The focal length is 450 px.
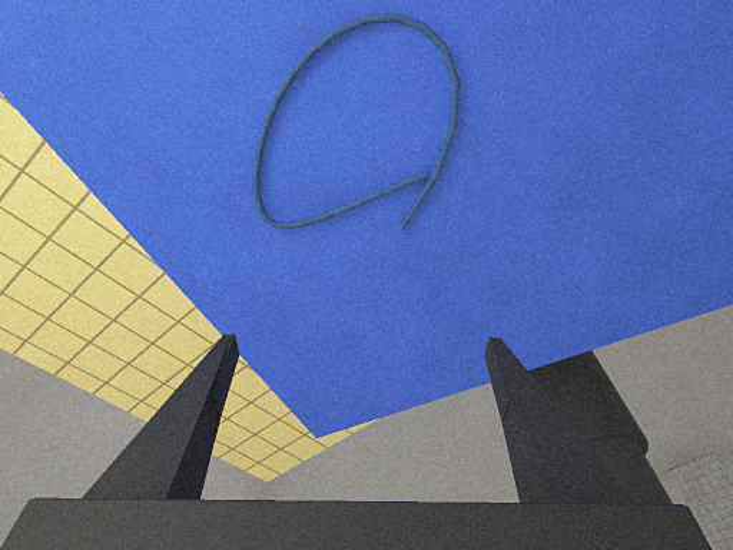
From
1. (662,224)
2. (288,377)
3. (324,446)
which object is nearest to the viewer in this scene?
(662,224)

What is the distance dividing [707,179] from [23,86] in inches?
16.35

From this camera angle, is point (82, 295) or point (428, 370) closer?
point (82, 295)

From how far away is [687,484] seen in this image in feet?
5.806

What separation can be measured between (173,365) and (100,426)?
1.427 meters

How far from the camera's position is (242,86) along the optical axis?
0.827 ft

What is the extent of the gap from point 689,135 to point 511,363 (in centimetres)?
23.9

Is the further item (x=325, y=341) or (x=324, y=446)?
(x=324, y=446)

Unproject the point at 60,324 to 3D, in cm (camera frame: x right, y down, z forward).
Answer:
(-23.3, 3.8, 34.7)

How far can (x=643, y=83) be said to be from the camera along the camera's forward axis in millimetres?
260

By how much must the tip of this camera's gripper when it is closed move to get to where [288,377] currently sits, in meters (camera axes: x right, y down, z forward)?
(-0.066, 0.065, 0.242)

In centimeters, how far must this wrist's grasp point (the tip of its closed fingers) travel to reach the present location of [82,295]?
27.5

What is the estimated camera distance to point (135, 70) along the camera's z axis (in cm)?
24.5

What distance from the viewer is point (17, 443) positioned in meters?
1.561

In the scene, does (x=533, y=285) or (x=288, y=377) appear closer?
(x=533, y=285)

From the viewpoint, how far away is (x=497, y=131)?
27.3cm

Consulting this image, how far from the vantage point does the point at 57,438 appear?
1.556 metres

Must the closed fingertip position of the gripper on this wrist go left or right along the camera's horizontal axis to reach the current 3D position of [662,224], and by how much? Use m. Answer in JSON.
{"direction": "right", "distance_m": 0.207}

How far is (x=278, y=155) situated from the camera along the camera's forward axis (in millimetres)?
276

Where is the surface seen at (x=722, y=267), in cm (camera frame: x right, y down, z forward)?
(26.7, -0.6, 34.2)

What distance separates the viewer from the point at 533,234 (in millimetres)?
317

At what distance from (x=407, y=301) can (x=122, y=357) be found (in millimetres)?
236

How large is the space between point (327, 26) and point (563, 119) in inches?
5.77

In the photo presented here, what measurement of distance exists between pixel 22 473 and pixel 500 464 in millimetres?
1785

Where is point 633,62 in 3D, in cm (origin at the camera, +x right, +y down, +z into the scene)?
(14.9, -11.8, 25.3)

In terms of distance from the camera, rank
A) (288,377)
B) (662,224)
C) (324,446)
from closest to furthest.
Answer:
(662,224) < (288,377) < (324,446)

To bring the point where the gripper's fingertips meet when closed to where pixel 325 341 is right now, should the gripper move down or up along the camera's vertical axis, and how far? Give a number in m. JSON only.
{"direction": "down", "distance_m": 0.031}
